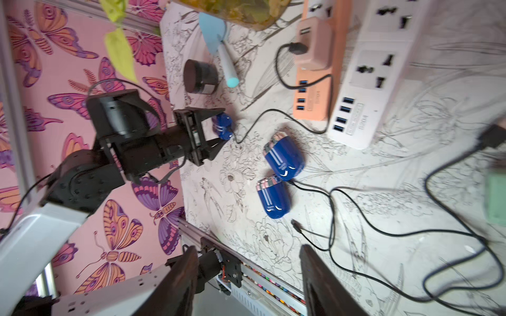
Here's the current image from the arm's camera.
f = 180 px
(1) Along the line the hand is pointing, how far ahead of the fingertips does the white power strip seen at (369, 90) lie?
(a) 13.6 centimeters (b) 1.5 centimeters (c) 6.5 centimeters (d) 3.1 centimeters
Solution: a
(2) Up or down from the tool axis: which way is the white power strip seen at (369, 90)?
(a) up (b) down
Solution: a
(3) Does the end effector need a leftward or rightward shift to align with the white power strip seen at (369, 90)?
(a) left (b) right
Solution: b
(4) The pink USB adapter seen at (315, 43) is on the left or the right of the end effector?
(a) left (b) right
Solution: b
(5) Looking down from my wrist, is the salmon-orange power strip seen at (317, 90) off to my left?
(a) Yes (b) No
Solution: b
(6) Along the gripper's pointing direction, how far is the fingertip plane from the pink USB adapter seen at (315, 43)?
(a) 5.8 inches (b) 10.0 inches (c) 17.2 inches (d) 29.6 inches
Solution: a
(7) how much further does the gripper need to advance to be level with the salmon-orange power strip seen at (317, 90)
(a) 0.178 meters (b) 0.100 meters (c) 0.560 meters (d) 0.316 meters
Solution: a
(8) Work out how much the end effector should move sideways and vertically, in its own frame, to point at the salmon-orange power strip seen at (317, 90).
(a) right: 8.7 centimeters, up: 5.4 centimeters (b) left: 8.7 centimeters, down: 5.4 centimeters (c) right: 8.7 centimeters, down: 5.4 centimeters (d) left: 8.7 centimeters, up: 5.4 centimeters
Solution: a
